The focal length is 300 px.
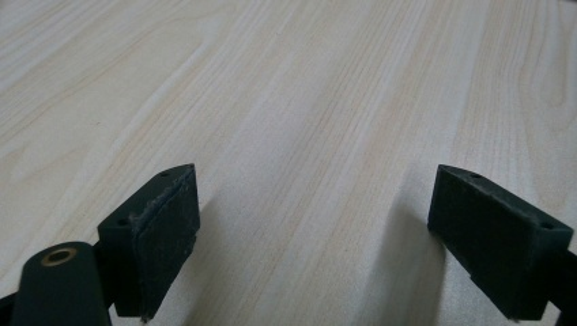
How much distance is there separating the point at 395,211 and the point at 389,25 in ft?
0.336

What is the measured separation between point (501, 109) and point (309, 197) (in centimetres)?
9.4

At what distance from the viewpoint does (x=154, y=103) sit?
128 mm

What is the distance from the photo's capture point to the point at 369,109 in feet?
0.419

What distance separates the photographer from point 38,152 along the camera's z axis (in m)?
0.117

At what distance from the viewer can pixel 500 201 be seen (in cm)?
6.7

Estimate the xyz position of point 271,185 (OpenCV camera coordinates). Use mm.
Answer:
(-6, 8, 111)

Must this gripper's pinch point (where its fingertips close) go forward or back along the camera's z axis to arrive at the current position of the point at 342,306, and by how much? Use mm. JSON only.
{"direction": "back", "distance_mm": 22}

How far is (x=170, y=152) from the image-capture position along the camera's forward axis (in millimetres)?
117

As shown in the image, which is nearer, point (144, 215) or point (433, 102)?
point (144, 215)

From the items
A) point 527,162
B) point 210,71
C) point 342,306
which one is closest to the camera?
point 342,306

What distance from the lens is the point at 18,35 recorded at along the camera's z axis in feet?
0.486

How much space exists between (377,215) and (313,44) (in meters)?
0.090

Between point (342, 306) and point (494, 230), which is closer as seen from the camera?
point (494, 230)

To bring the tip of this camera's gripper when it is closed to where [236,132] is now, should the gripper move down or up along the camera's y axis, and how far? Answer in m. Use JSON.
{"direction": "up", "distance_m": 0.020}

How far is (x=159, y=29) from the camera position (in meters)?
0.152

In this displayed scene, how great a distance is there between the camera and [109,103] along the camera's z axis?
0.421 ft

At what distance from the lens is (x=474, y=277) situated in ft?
0.248

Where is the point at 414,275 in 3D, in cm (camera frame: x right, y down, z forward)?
(4.1, 3.7, 9.6)

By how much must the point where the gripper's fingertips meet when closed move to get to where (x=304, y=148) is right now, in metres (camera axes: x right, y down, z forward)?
(-0.003, -0.013, 0.005)

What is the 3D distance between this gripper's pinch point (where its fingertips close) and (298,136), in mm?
21

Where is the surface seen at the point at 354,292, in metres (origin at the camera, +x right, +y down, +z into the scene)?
(0.021, 0.041, 0.094)

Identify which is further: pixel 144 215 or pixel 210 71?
pixel 210 71

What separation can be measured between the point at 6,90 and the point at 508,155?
217mm

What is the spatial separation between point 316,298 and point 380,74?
101 millimetres

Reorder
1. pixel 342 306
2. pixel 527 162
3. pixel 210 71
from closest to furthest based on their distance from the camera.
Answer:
pixel 342 306, pixel 527 162, pixel 210 71

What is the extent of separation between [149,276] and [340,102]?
9.8 cm
